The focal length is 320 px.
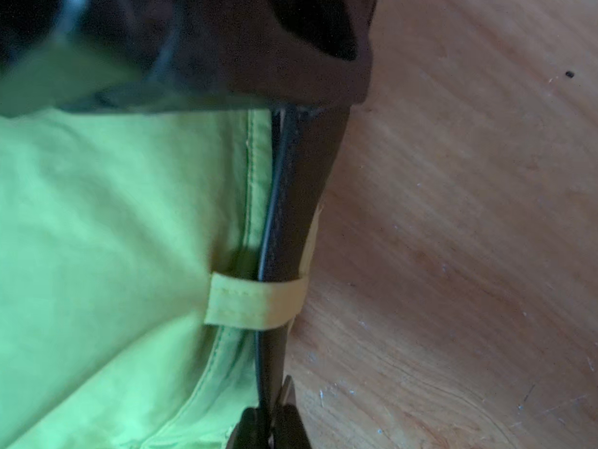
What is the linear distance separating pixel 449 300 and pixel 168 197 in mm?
179

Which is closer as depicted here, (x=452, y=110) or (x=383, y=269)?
(x=383, y=269)

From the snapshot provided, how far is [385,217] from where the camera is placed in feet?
0.656

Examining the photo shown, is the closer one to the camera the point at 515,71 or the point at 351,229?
the point at 351,229

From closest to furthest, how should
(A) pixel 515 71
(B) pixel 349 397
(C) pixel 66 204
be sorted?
1. (C) pixel 66 204
2. (B) pixel 349 397
3. (A) pixel 515 71

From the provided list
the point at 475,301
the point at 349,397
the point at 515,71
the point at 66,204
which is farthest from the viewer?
the point at 515,71

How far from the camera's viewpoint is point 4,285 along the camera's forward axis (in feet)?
0.235

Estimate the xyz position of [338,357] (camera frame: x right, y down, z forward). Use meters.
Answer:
(0.022, 0.070, 0.183)

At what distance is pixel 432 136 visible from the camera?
0.214m

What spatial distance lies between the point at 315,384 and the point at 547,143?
207 millimetres

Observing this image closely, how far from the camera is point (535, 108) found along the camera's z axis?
23.1 centimetres

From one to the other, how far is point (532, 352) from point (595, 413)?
0.052m

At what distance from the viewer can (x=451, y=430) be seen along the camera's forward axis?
0.190m

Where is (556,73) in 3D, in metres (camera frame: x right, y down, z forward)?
(0.171, -0.093, 0.238)

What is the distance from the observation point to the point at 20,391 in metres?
0.077

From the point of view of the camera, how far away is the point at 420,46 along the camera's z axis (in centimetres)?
22.1

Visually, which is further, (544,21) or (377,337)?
(544,21)

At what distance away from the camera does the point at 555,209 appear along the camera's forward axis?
223 mm

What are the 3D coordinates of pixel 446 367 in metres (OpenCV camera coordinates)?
(0.086, 0.078, 0.195)

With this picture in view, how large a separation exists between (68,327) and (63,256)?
0.017 m

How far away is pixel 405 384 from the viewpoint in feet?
0.618

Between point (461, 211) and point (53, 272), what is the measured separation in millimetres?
210

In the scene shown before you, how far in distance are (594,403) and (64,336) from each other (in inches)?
11.18
